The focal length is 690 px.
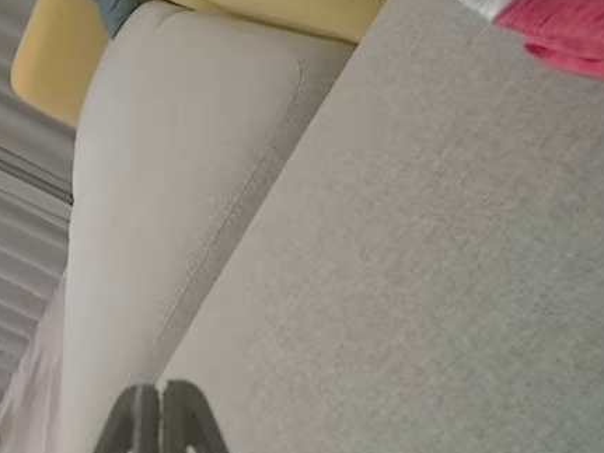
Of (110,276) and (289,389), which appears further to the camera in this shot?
(110,276)

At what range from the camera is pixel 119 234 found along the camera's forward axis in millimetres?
882

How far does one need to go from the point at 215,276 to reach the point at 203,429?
22.61 inches

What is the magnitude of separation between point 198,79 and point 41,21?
6.706 ft

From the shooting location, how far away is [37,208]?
3.763 metres

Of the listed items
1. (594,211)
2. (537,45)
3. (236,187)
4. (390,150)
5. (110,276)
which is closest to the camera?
(594,211)

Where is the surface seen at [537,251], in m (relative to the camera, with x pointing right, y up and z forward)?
(0.068, -0.009, 0.224)

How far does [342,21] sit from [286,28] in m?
0.184

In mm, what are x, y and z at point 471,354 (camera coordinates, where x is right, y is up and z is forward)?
(51, -40, 224)

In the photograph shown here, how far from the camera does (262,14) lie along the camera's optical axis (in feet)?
2.814

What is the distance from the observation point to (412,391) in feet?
0.771

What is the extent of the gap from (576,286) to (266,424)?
0.469ft

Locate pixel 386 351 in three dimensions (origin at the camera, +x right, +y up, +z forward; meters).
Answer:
(0.030, -0.045, 0.257)

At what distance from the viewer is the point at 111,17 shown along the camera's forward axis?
2.395m

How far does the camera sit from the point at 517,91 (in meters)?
0.272

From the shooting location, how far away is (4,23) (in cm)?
348.0

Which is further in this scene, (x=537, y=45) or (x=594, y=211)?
(x=537, y=45)

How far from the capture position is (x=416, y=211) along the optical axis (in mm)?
285

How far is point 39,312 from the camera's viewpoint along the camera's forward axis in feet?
12.969

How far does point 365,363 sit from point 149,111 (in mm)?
939

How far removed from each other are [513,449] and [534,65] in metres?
0.138

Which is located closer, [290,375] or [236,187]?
[290,375]

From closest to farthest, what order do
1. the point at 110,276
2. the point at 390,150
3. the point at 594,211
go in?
the point at 594,211
the point at 390,150
the point at 110,276
